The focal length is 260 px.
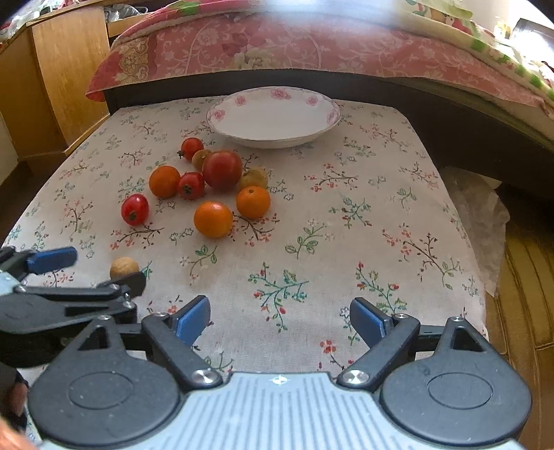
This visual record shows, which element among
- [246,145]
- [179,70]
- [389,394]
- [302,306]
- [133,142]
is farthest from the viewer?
[179,70]

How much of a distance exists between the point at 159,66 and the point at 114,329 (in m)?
0.520

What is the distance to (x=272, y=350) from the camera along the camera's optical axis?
0.166 metres

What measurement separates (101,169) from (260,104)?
0.262m

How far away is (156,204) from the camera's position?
9.94 inches

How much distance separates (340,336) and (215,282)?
0.340ft

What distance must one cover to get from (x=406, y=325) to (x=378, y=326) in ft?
0.054

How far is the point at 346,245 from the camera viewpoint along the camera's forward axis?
8.64 inches

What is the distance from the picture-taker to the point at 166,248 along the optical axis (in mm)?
219

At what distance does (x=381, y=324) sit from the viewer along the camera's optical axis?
93 millimetres

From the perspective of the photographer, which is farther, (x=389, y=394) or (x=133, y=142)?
(x=133, y=142)

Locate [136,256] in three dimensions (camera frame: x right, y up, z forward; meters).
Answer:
(-0.132, -0.015, 0.212)

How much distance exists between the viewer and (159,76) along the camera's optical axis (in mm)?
390

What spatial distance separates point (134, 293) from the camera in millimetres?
170

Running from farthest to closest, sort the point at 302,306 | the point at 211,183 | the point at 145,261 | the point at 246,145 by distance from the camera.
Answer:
1. the point at 246,145
2. the point at 211,183
3. the point at 145,261
4. the point at 302,306

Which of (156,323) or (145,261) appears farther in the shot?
(145,261)

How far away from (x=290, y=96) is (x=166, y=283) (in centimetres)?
33.4

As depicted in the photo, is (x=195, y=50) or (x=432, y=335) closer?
(x=432, y=335)

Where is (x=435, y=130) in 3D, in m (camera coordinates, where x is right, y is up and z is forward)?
(0.310, 0.218, 0.410)

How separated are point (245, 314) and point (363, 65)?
0.425m

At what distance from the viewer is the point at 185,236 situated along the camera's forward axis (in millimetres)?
227

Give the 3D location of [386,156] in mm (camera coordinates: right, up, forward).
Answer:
(137, 107, 299)

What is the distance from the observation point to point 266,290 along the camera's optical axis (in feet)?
0.640
